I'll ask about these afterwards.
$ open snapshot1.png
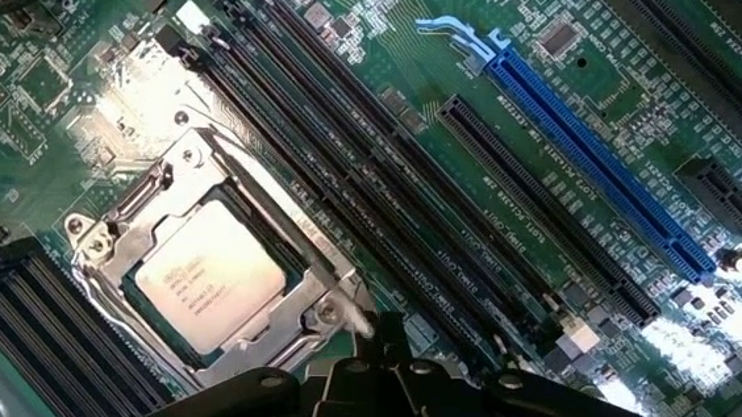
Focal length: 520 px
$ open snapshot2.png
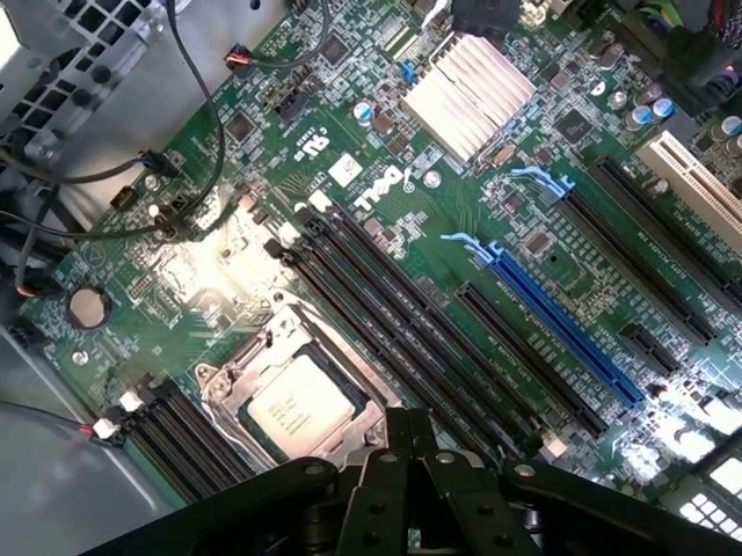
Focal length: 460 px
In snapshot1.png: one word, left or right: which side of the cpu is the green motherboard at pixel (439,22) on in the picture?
right
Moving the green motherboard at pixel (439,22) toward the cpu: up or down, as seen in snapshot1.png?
down
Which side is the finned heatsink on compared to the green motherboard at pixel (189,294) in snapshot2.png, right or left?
right
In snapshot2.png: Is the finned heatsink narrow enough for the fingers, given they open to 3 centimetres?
No
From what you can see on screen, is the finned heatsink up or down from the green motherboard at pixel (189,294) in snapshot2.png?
up
